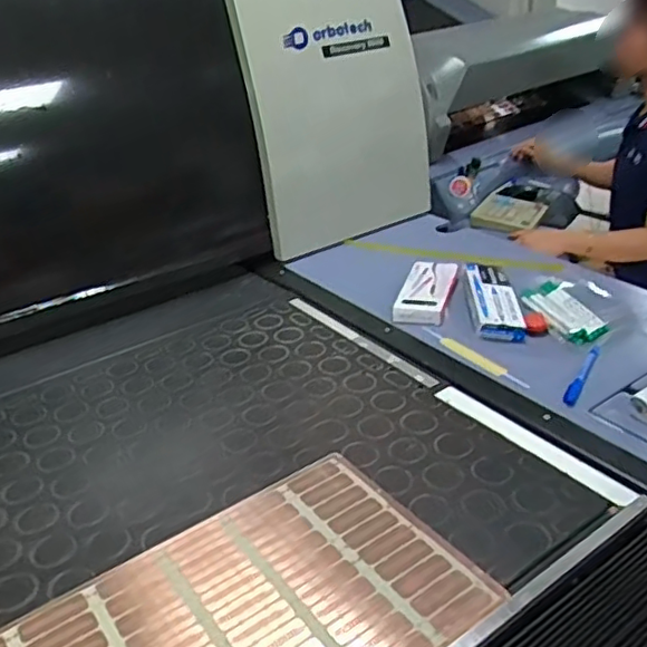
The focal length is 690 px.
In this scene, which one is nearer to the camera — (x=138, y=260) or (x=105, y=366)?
(x=105, y=366)

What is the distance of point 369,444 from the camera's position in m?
0.775

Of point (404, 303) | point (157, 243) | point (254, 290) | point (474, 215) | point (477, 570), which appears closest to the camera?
point (477, 570)

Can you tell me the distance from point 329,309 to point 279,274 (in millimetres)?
168

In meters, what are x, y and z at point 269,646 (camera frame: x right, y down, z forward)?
(-0.044, 0.264, 0.564)

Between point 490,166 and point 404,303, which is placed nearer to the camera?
point 404,303

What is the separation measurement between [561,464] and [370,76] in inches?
33.68

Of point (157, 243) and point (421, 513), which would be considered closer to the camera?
point (421, 513)

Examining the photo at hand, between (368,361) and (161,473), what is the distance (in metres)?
0.322

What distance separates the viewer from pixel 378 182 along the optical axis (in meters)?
1.413

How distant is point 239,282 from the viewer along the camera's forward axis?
1209 millimetres

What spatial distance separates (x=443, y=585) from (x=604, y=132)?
1842 millimetres

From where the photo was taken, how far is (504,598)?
59.1cm

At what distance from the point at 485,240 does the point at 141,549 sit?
3.109 feet

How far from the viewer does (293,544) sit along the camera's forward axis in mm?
655

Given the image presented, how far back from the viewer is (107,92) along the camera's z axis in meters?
1.526

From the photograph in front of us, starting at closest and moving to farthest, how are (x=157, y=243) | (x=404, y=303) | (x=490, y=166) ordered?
(x=404, y=303) < (x=157, y=243) < (x=490, y=166)

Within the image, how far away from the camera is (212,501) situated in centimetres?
71.4

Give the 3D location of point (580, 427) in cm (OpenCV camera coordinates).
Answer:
(29.3, 11.9, 78.5)

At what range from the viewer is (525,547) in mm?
634

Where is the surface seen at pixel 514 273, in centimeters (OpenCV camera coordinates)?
(31.8, -8.3, 114.6)

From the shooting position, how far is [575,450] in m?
0.753

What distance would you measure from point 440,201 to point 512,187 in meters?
0.300
